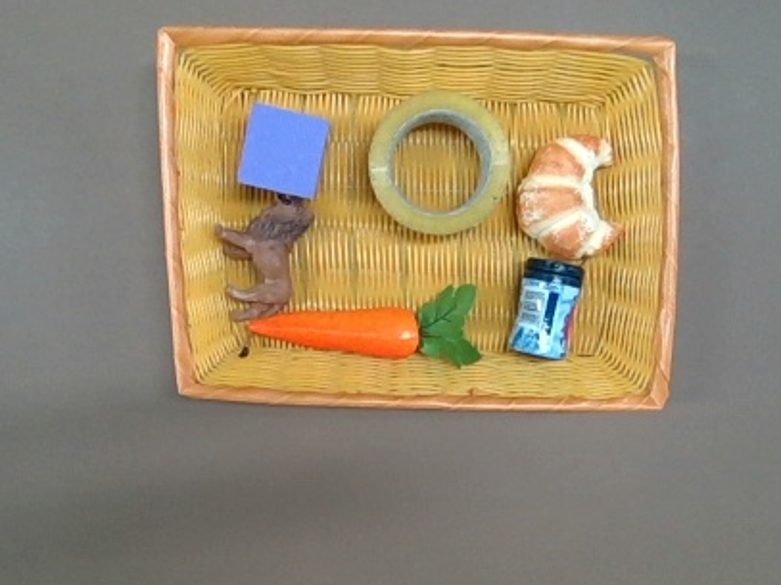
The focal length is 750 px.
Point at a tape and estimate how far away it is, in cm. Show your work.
Pixel: (442, 106)
Edge pixels: (389, 113), (488, 212)
Apparent span = sqrt((488 - 389)**2 + (212 - 113)**2) = 140 px
Real span ~ 11.1 cm
Depth = focal length * real span / apparent span = 750 * 11.1 / 140 = 59.5 cm
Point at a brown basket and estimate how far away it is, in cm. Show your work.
Pixel: (551, 87)
Edge pixels: (166, 214), (676, 224)
Apparent span = sqrt((676 - 166)**2 + (224 - 214)**2) = 510 px
Real span ~ 39.4 cm
Depth = focal length * real span / apparent span = 750 * 39.4 / 510 = 57.9 cm
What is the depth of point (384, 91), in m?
0.615
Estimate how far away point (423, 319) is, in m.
0.626
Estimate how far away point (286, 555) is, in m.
0.656
